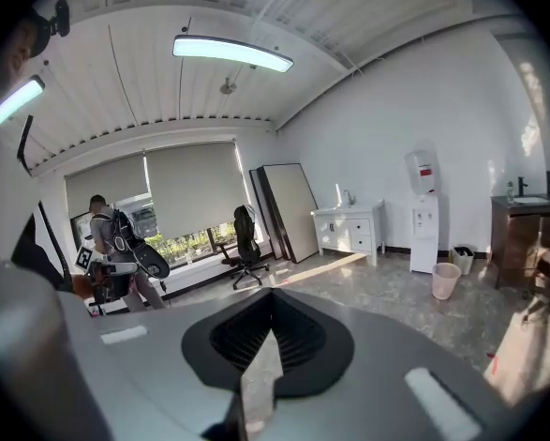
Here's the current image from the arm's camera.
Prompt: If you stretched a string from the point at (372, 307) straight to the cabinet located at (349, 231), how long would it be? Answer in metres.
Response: 1.08 m.

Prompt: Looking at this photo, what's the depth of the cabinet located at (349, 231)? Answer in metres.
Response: 1.91 m.

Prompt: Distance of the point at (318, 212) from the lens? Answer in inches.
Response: 90 in.

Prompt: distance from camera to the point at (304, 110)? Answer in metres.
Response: 2.41 m.

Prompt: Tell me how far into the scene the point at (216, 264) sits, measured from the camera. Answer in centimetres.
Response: 241 cm.

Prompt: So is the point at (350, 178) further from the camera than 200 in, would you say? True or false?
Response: False.

